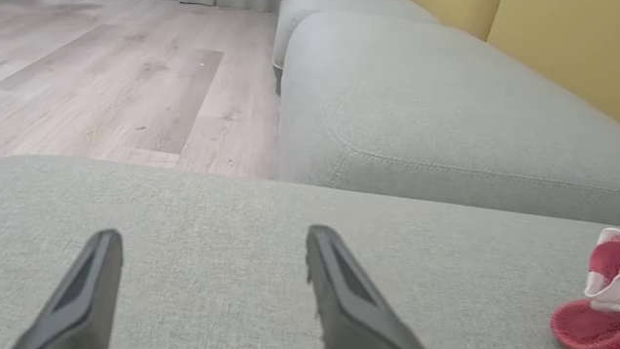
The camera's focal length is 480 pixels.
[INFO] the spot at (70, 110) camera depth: 1.428 m
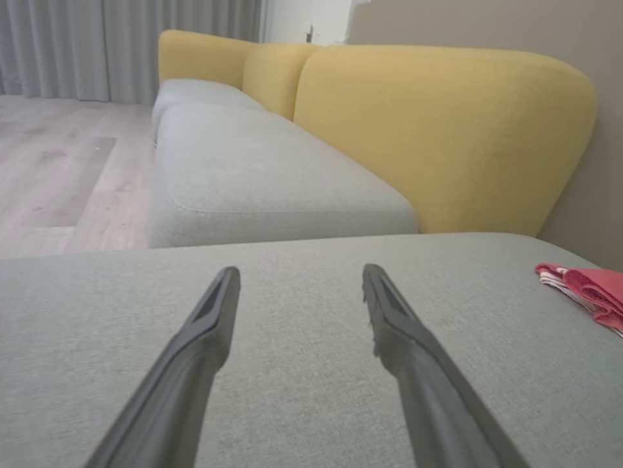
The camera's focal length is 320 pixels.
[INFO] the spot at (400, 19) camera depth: 1.344 m
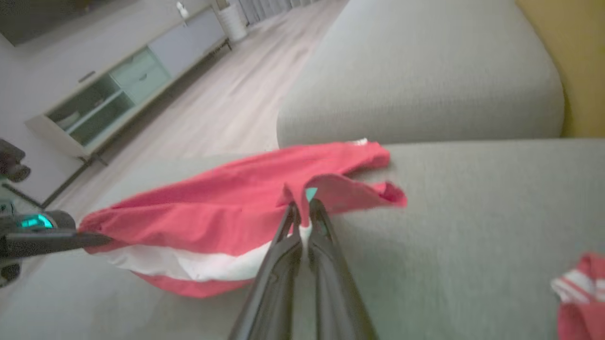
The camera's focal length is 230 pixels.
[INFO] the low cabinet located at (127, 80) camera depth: 1.851 m
